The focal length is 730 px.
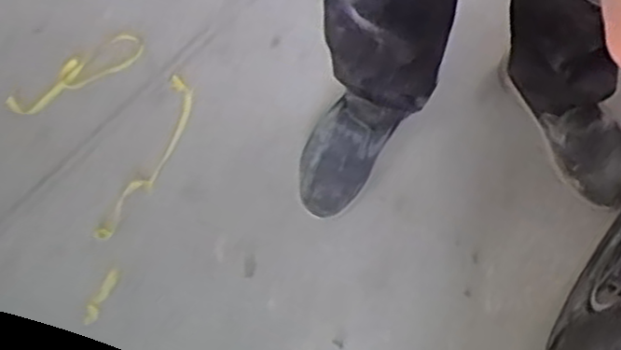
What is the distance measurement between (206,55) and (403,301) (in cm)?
48.0

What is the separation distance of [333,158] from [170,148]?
0.250m

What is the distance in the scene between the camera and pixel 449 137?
105.1 centimetres

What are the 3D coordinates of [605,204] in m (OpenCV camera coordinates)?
(0.397, 0.040, 0.960)

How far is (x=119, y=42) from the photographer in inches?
45.28

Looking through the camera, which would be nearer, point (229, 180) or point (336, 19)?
point (336, 19)

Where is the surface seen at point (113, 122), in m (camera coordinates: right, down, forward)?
(-0.293, -0.078, 1.100)

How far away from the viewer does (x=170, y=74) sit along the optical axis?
3.685 feet

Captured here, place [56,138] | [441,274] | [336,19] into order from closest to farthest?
[336,19] < [441,274] < [56,138]

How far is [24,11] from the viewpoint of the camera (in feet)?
3.841

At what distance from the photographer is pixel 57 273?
103.3cm

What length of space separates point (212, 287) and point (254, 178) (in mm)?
166

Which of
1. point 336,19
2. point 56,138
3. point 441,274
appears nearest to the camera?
point 336,19

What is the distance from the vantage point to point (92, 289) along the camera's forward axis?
1027 mm

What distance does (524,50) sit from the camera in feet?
3.078

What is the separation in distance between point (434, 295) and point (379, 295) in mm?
75

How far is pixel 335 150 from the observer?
1007mm

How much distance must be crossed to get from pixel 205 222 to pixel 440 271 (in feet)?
1.112

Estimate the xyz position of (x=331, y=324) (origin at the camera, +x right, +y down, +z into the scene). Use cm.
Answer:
(2.9, 20.3, 99.6)

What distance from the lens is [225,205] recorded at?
105.5 cm

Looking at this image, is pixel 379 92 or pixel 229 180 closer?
pixel 379 92

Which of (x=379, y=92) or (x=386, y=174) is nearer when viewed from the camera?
(x=379, y=92)

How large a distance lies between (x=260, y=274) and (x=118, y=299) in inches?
7.79
